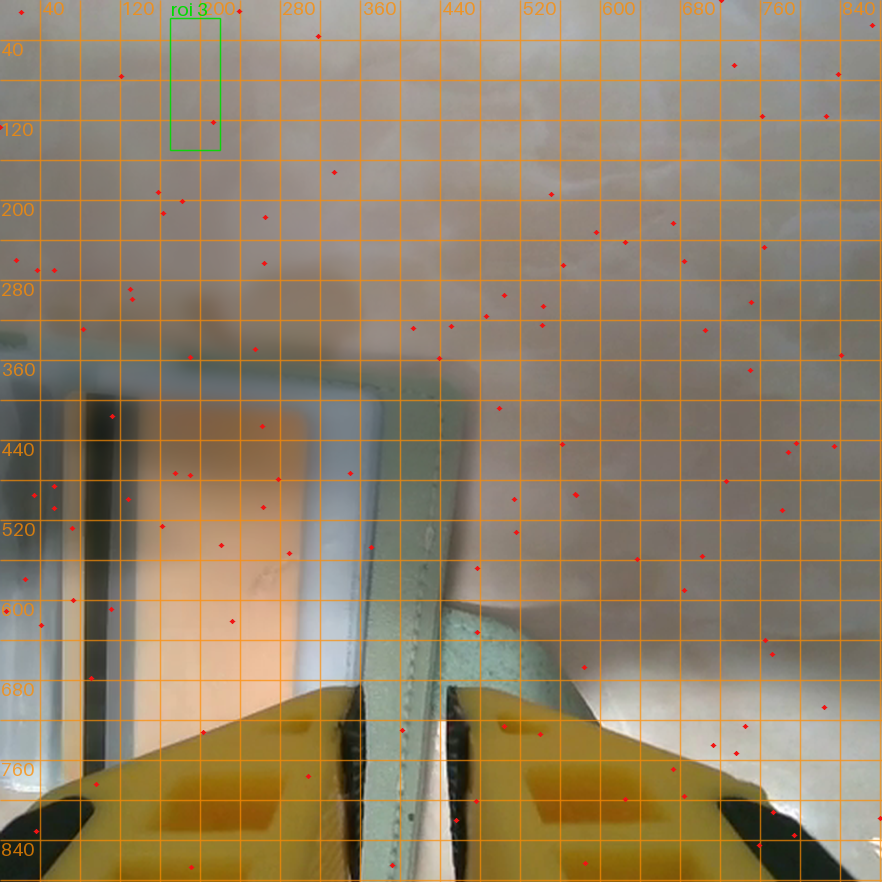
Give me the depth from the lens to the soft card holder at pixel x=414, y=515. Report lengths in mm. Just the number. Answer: 134
